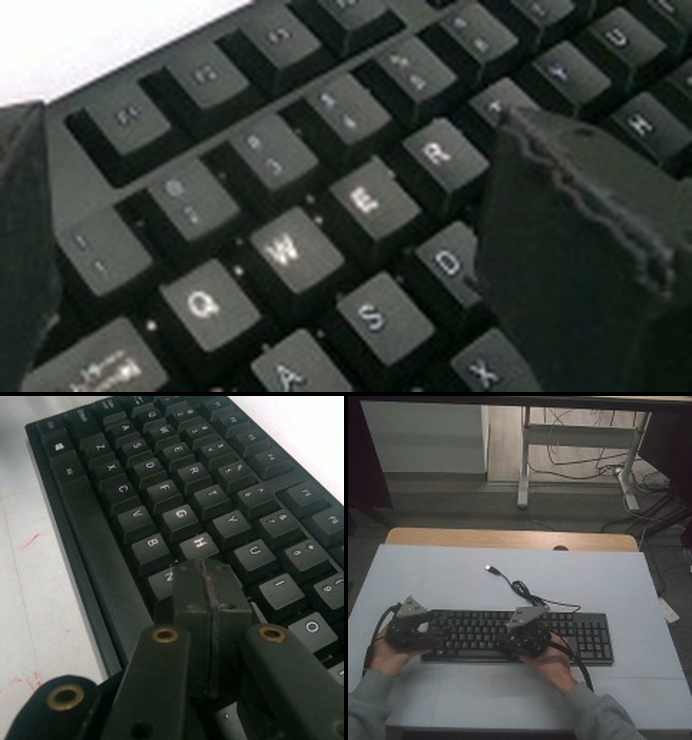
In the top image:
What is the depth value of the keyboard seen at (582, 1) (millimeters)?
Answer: Looks like 196 millimeters.
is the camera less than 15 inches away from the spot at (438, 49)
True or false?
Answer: True.
